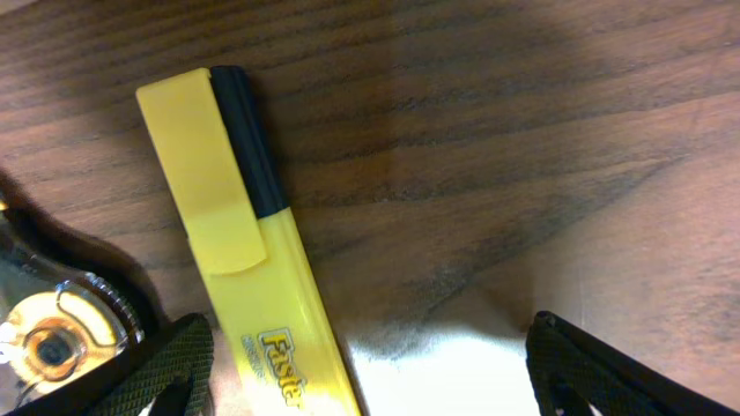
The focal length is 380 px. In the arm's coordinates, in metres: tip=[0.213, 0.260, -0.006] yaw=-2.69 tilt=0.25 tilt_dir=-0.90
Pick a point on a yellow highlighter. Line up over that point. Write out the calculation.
Yellow highlighter: pixel (206, 133)
Spot straight below the gripper: (367, 329)
Offset right in the picture ≈ -0.034 m
Offset up in the picture ≈ 0.052 m
Picture right, in the arm's axes = (cos(yaw), sin(yaw)) = (cos(-2.69), sin(-2.69)) = (-0.900, -0.436)
Picture up, in the arm's axes = (-sin(yaw), cos(yaw)) = (0.436, -0.900)
Move = offset right × picture right + offset up × picture up = -0.034 × (-0.900, -0.436) + 0.052 × (0.436, -0.900) = (0.053, -0.032) m
Target = tip + move = (0.213, 0.260) + (0.053, -0.032) = (0.266, 0.228) m
Length of the move = √(0.053² + (-0.032)²) = 0.062 m
Lined up before the move (within 0.02 m)? 0.062 ≥ 0.02, so no
